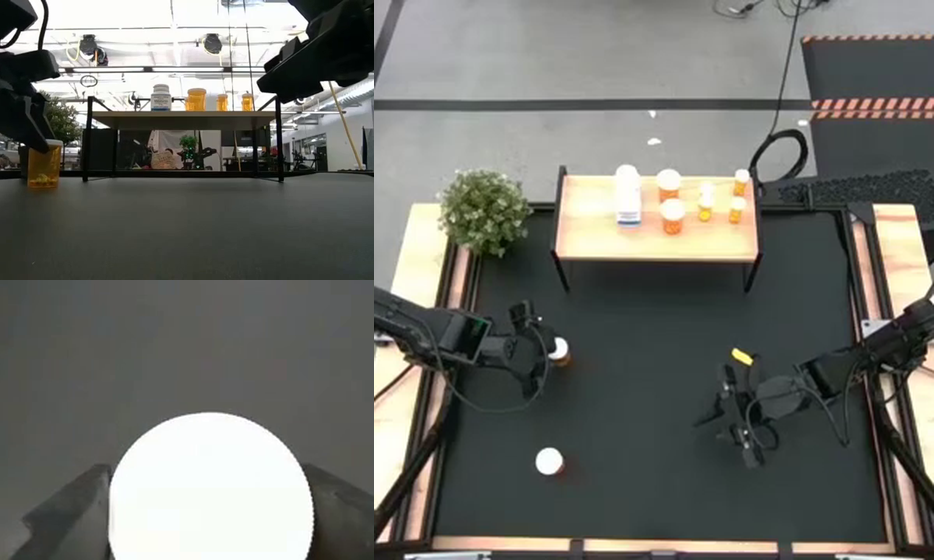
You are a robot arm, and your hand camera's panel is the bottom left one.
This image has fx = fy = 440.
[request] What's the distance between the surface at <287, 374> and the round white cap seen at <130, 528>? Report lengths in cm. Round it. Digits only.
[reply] 10
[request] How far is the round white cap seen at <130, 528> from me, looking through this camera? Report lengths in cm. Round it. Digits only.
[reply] 10
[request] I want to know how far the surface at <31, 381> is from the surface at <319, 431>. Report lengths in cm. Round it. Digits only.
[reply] 12
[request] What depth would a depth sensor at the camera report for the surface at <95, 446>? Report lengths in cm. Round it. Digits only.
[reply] 17
